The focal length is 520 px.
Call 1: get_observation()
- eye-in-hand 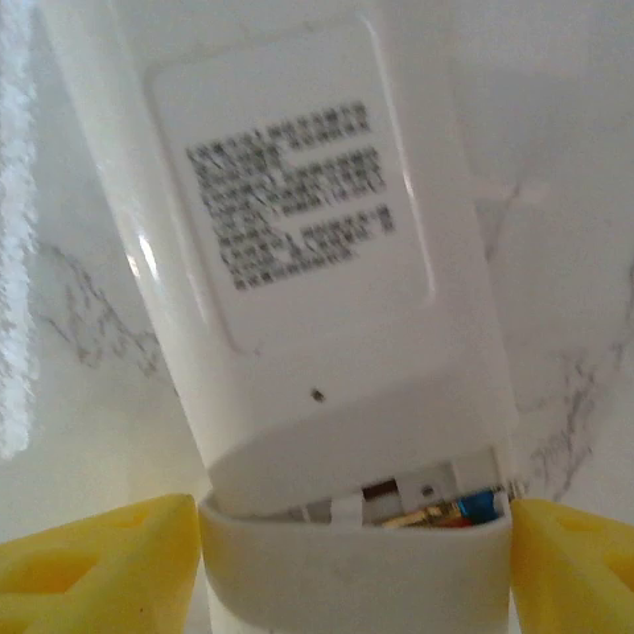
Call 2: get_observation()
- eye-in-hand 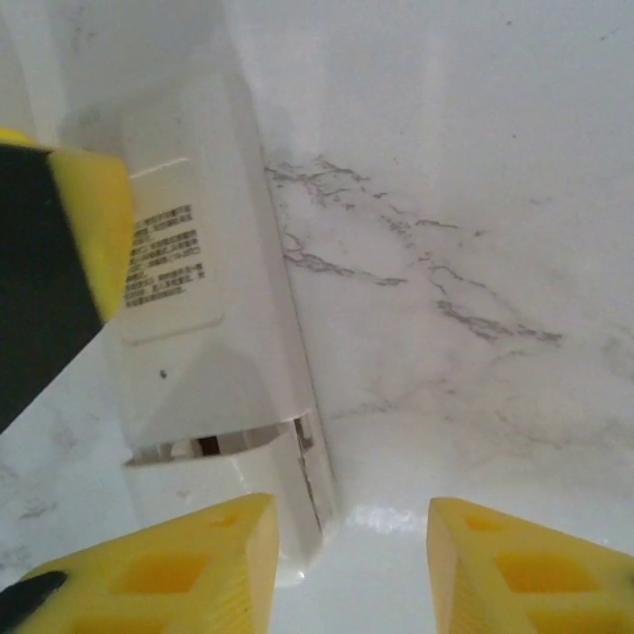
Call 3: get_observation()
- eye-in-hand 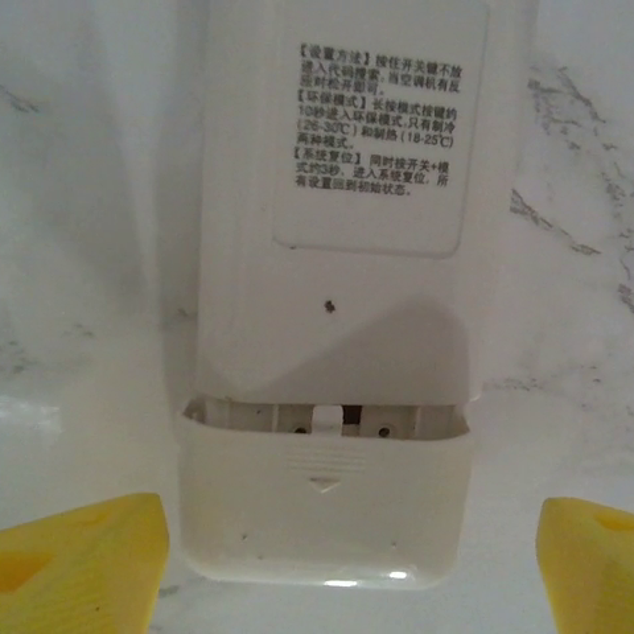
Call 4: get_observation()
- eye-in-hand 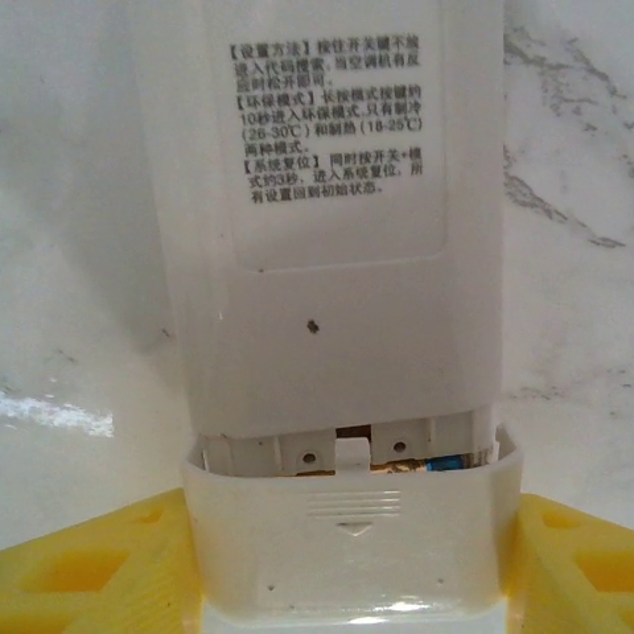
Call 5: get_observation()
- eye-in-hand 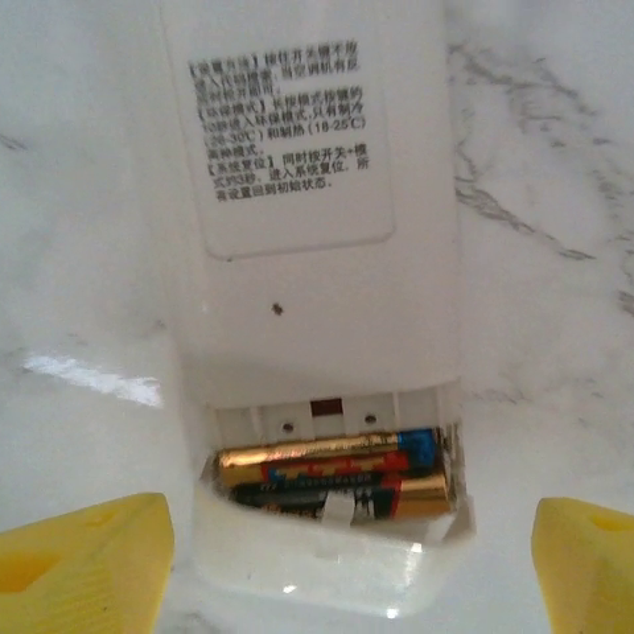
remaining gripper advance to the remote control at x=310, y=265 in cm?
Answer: 1.2 centimetres
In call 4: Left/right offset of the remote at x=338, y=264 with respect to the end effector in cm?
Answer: Left 0.2 centimetres
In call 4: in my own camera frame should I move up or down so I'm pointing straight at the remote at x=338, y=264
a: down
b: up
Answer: b
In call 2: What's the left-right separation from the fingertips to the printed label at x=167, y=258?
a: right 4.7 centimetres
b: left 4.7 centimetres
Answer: b
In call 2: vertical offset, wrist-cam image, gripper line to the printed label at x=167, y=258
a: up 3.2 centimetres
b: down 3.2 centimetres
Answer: a
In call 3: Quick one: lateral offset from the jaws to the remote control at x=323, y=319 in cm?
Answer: Left 0.5 centimetres
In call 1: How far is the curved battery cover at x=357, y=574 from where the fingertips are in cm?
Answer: 1.1 centimetres
